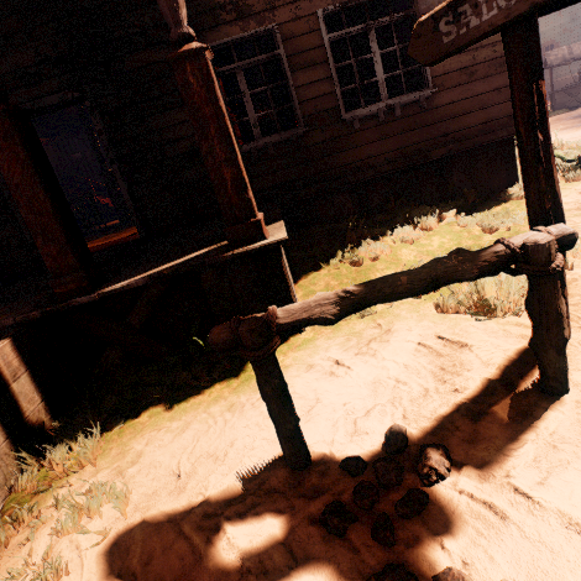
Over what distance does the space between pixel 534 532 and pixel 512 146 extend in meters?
6.24

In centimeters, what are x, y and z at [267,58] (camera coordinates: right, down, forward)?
(-33, -336, 553)

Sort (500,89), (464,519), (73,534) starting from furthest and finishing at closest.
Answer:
(500,89) > (73,534) > (464,519)

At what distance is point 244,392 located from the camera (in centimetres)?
320

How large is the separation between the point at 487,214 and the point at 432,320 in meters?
2.79

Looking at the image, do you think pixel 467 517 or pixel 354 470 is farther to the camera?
pixel 354 470

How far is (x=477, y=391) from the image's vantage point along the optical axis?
96.7 inches

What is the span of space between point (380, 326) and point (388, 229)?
201 cm

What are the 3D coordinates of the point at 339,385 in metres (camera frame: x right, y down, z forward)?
(0.36, 0.68, 2.94)

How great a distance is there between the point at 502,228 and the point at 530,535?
411cm

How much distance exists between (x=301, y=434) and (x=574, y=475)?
1.28 m

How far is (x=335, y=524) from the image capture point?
6.16 ft

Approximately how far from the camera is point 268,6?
531cm

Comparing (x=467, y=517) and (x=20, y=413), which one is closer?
(x=467, y=517)

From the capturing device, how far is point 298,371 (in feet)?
10.6

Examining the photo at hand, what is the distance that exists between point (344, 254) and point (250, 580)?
3.42 meters

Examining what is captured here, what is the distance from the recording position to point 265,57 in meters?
5.49

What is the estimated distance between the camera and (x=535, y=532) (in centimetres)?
164

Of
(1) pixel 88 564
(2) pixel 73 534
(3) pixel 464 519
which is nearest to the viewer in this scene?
(3) pixel 464 519

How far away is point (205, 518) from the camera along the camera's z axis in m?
2.18

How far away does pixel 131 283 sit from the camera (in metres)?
3.47

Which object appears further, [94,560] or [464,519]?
[94,560]

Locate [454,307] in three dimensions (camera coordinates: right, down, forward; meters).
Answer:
(1.40, 0.13, 3.40)
